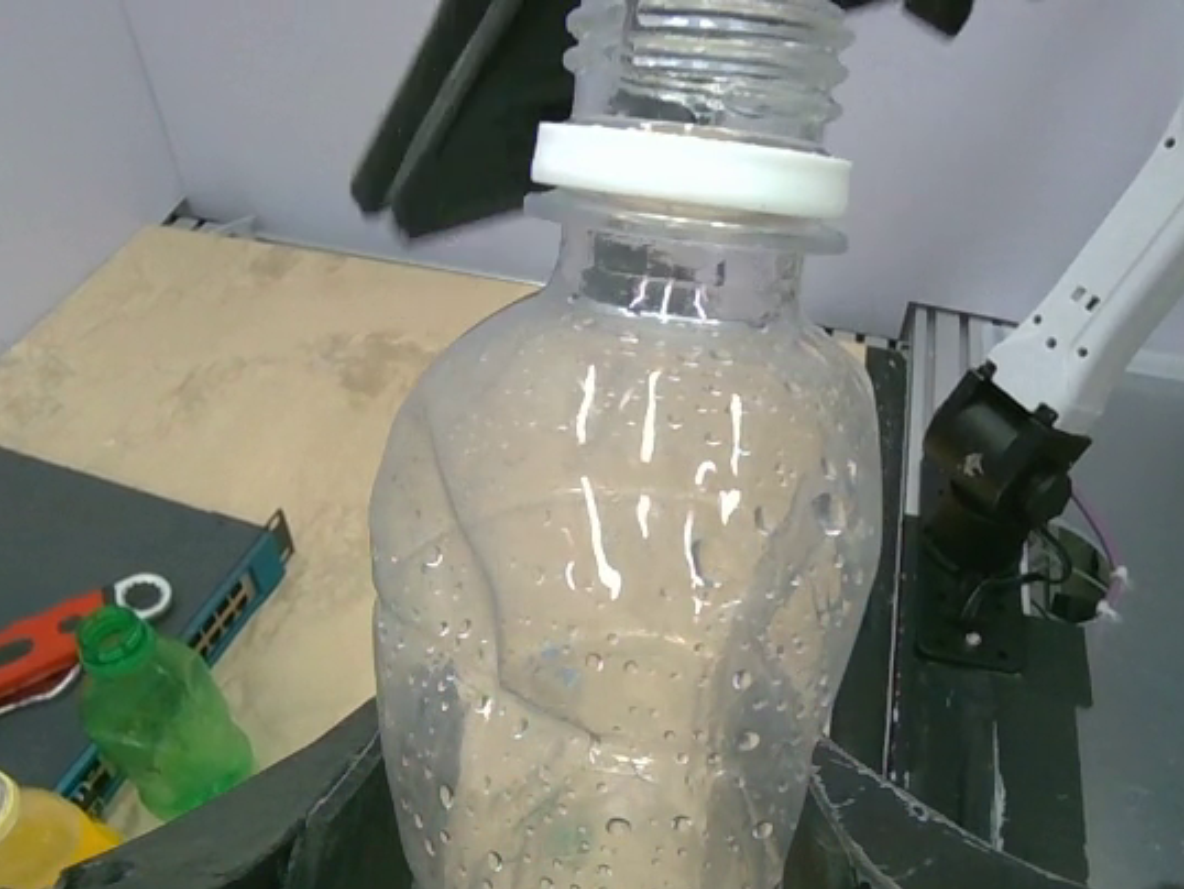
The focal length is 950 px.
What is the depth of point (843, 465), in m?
0.089
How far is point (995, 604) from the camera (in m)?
0.642
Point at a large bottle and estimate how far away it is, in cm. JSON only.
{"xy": [626, 505], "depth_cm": 8.4}
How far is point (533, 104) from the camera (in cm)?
22.3
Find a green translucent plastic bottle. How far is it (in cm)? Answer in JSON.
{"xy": [166, 736], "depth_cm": 45.5}
